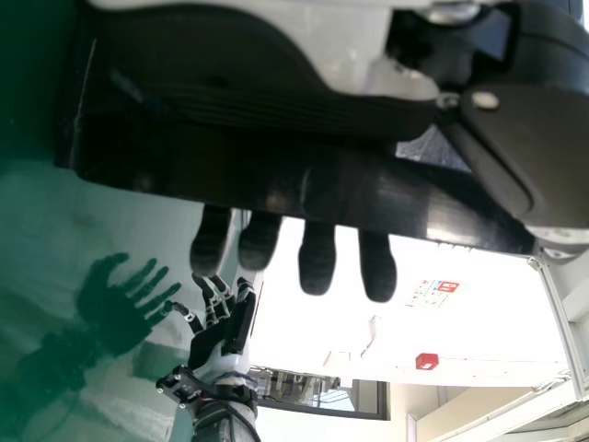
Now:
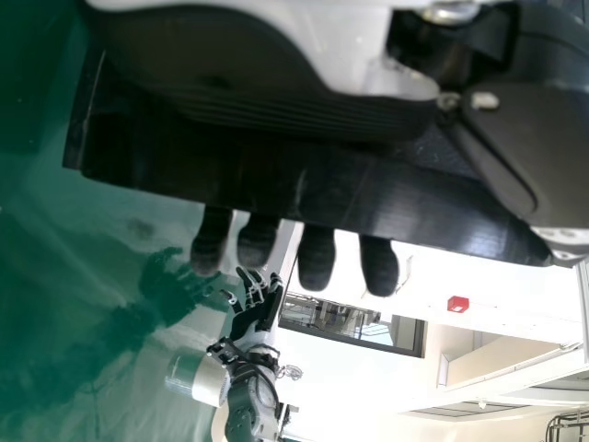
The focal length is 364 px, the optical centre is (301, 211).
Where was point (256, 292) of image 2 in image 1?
[219, 304]
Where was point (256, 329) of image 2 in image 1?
[223, 352]
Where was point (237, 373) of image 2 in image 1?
[202, 414]
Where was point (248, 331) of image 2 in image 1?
[213, 355]
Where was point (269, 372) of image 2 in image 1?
[246, 410]
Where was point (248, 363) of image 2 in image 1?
[215, 400]
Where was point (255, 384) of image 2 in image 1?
[229, 430]
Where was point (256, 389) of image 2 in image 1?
[231, 438]
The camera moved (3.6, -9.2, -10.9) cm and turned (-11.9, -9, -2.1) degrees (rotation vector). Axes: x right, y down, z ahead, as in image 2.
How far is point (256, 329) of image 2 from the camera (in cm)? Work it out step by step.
Same point in image 1: (223, 352)
Lens distortion: too large to triangulate
Depth ≈ 46.1 cm
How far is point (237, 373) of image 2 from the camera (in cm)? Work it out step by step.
Same point in image 1: (202, 414)
Lens distortion: too large to triangulate
Depth ≈ 41.4 cm
